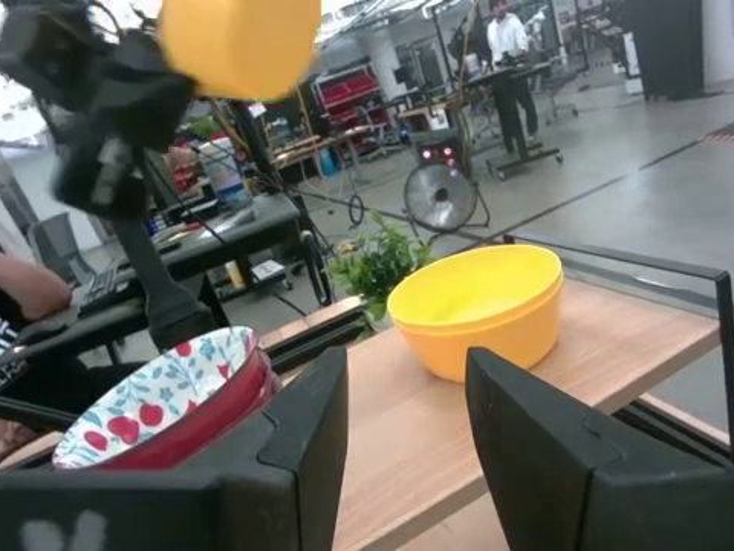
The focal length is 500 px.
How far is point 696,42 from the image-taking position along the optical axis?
439.0 centimetres

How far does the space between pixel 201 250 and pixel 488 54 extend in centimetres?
386.1

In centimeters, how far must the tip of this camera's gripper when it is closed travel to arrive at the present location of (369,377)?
28.1

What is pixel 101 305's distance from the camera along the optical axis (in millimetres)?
1224

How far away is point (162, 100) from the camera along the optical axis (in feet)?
1.104

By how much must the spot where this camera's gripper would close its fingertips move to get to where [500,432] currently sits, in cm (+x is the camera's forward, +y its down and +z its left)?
(-2.4, 0.8, -1.4)

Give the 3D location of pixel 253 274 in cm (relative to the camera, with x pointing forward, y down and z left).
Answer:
(363.8, -0.6, 83.8)

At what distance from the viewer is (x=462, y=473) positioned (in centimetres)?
26.4

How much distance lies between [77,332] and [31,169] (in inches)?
141.28

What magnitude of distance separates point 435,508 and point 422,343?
101 millimetres

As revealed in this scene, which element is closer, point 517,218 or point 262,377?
point 262,377

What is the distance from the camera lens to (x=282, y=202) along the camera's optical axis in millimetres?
1339

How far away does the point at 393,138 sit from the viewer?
4.509m

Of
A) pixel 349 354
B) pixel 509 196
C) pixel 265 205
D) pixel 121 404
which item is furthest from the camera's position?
pixel 509 196

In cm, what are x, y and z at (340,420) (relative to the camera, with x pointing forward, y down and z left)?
(8.9, 2.6, 0.5)

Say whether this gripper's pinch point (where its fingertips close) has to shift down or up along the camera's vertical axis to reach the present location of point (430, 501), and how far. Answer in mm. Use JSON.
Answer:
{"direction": "down", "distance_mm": 97}

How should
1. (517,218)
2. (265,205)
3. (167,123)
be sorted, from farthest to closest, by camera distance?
(517,218)
(265,205)
(167,123)

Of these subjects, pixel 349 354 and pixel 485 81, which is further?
pixel 485 81

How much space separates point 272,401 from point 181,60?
1.028 feet

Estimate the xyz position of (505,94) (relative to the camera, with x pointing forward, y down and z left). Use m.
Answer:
(4.257, -1.554, -1.186)

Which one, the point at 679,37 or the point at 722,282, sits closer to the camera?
the point at 722,282

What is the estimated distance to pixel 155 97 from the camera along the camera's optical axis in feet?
1.098

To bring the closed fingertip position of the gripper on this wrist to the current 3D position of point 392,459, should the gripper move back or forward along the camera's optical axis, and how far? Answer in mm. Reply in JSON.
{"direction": "forward", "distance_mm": 181}

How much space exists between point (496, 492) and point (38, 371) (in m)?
1.339

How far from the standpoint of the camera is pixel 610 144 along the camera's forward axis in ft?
13.746

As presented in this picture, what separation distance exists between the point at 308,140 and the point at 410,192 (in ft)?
4.683

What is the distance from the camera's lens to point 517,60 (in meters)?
4.248
